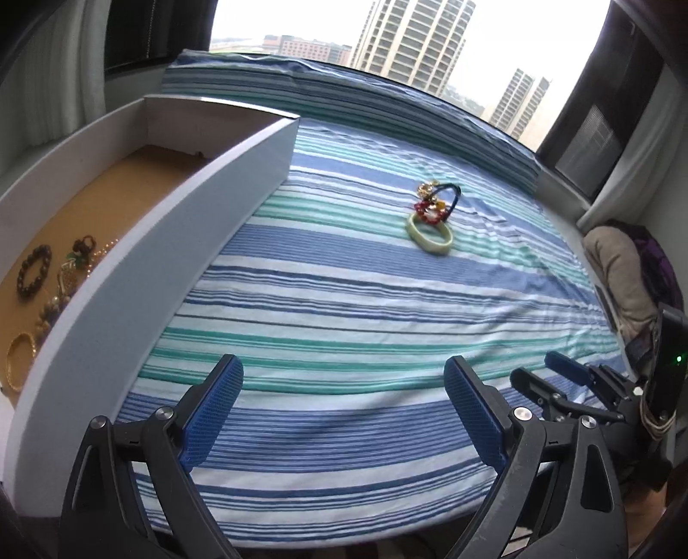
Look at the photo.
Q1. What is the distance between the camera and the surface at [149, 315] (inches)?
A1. 6.6in

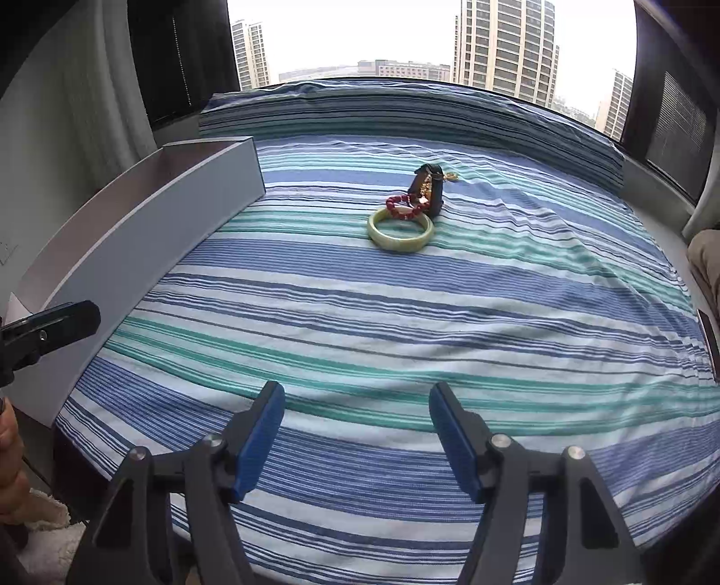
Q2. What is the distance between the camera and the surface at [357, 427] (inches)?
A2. 7.4in

